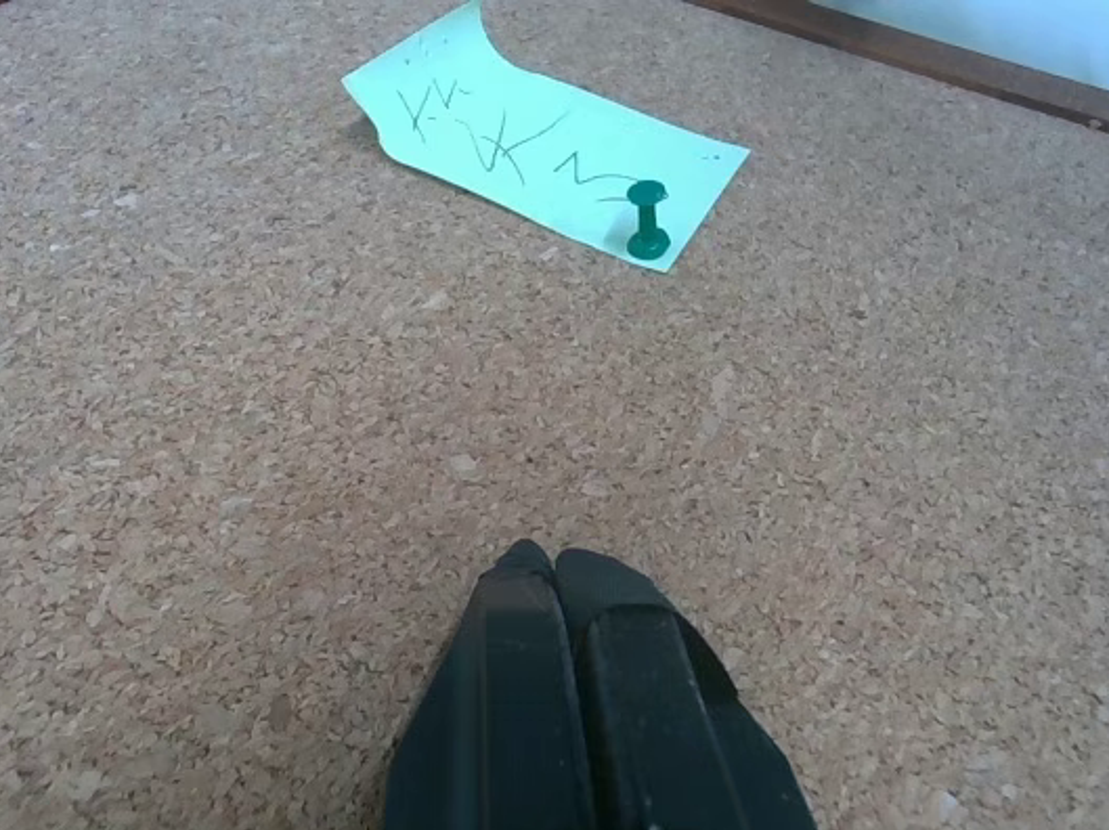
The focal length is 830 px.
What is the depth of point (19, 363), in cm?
12.2
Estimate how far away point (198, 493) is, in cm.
11.1
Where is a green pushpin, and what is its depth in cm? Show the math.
Position in the image: (646, 216)
Opposite edges: (648, 181), (648, 258)
Size in pixels = 258 − 181 = 77 px
True size ≈ 1.4 cm
Distance = focal length × true size / size in pixels = 830 × 1.4 / 77 = 15.1 cm
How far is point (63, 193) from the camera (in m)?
0.148
